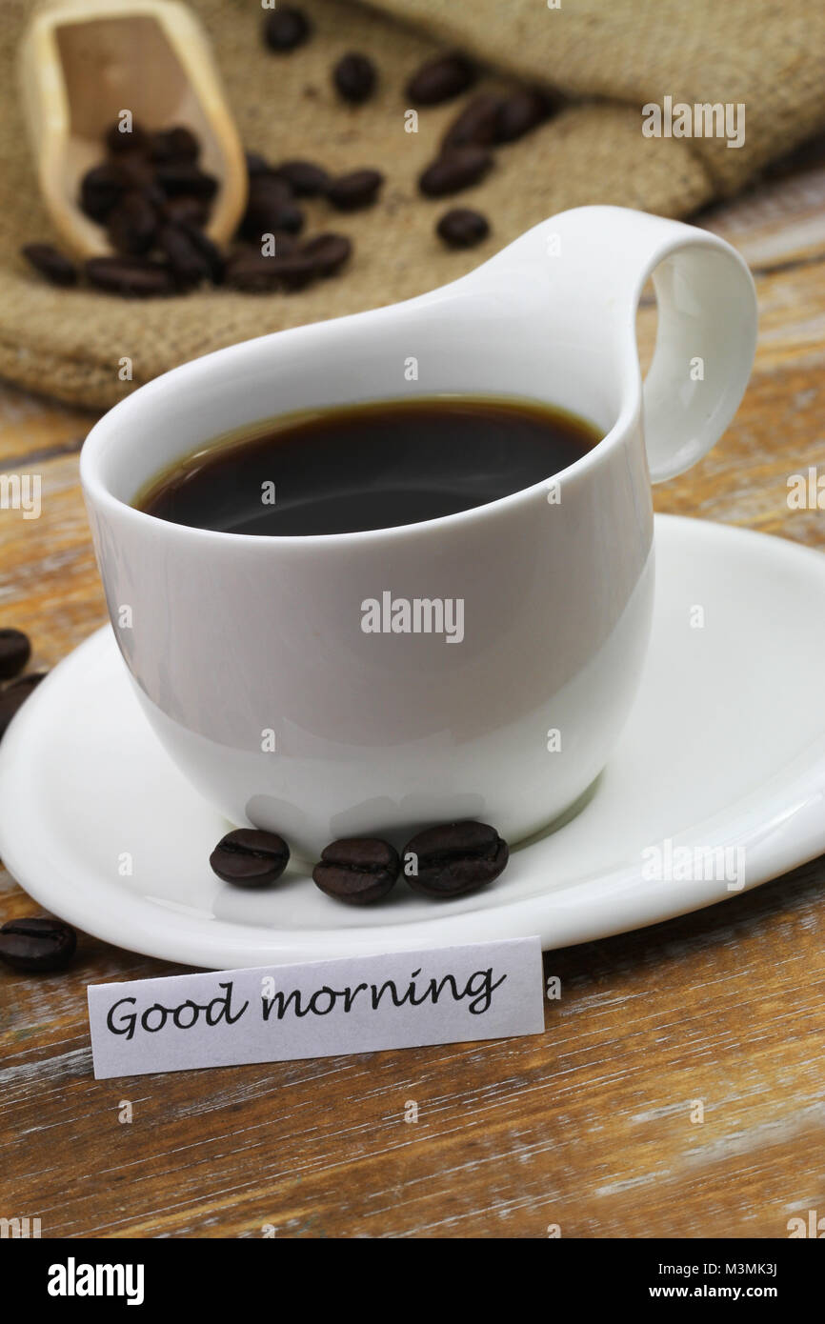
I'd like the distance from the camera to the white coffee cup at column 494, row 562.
229 millimetres
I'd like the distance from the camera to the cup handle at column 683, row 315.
276 millimetres
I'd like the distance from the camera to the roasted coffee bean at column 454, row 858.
245 millimetres
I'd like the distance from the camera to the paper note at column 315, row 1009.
238 millimetres
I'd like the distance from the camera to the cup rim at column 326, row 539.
225 millimetres
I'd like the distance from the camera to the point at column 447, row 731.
238 millimetres
